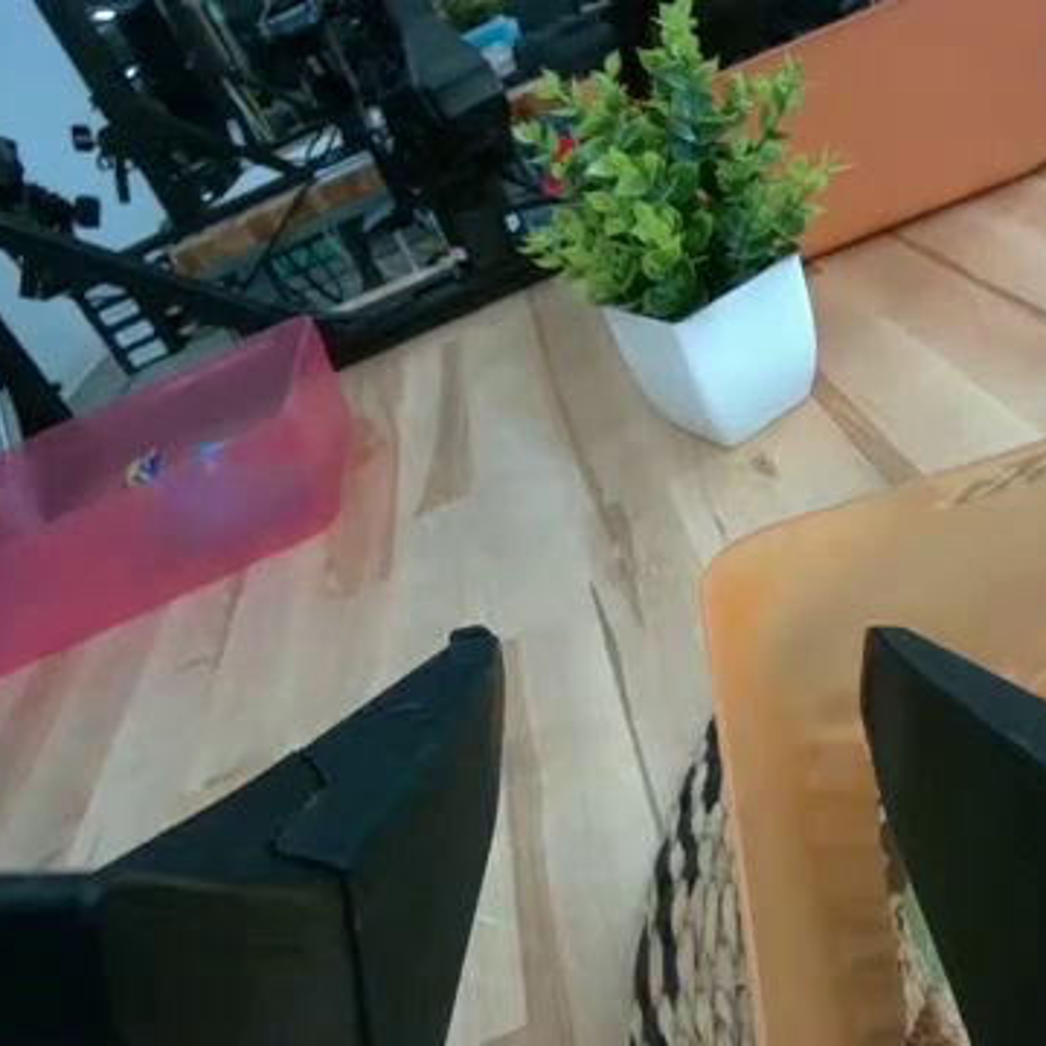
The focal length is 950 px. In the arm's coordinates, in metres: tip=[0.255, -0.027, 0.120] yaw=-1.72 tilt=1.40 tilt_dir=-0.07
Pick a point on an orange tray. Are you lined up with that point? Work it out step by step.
Orange tray: at (910, 553)
Going straight down, the gripper lands: below the picture
Offset right in the picture ≈ 0.034 m
Offset up in the picture ≈ 0.110 m
Picture right, in the arm's axes = (cos(yaw), sin(yaw)) = (cos(-1.72), sin(-1.72)) = (-0.149, -0.989)
Picture up, in the arm's axes = (-sin(yaw), cos(yaw)) = (0.989, -0.149)
Move = offset right · picture right + offset up · picture up = 0.034 · (-0.149, -0.989) + 0.110 · (0.989, -0.149) = (0.104, -0.050) m
Target = tip + move = (0.255, -0.027) + (0.104, -0.050) = (0.359, -0.077) m
Length of the move = √(0.104² + (-0.050)²) = 0.115 m
Lined up (within 0.02 m)? 0.115 ≥ 0.02, so no
